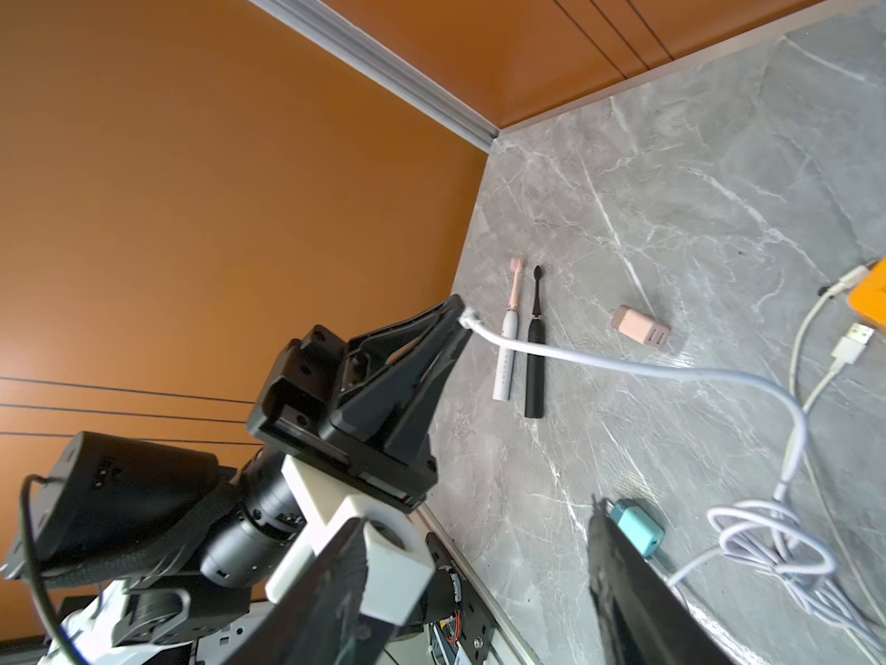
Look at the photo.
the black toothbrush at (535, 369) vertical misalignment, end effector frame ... 8.0 inches down
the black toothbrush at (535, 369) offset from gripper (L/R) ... 3.1 inches right
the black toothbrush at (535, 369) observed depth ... 21.0 inches
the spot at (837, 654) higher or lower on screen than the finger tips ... lower
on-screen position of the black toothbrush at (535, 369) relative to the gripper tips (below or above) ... above
